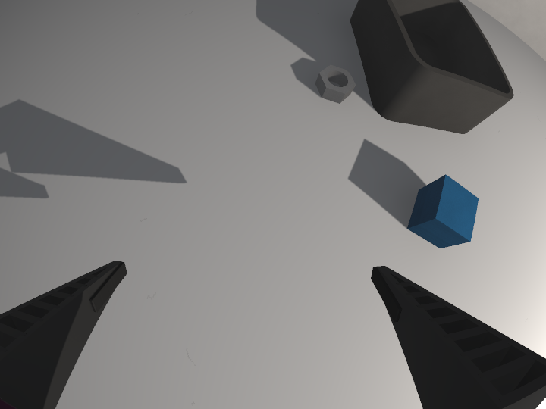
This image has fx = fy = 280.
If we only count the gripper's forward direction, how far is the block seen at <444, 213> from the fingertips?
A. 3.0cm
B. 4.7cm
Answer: B
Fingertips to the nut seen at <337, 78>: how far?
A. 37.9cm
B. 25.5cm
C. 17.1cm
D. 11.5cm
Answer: C
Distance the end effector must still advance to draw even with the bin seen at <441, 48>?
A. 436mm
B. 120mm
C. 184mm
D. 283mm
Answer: C
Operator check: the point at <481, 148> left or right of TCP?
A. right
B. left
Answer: A
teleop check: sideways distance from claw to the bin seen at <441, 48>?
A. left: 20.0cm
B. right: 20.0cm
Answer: B
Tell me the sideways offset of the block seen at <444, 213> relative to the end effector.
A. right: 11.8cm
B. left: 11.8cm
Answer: A
